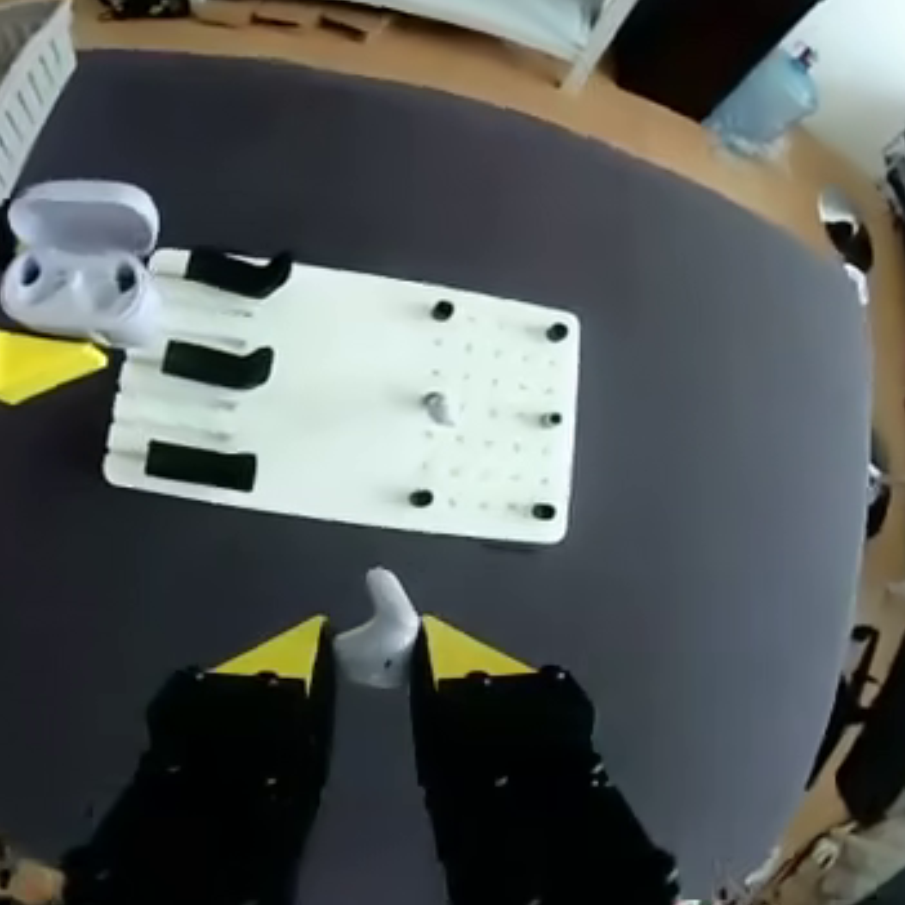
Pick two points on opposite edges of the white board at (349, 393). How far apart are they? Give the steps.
Real size ~ 15.6 cm
Edge pixels: (332, 518), (366, 276)
Size in pixels = sqrt((366 - 332)**2 + (518 - 276)**2) = 244 px
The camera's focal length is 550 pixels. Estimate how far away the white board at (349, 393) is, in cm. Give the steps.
Depth = focal length * real size / size in pixels = 550 * 15.6 / 244 = 35.2 cm
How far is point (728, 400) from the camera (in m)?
0.380
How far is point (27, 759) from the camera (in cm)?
27.5
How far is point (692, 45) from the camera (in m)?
1.083
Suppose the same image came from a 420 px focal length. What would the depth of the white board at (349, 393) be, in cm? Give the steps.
Depth = focal length * real size / size in pixels = 420 * 15.6 / 244 = 26.9 cm
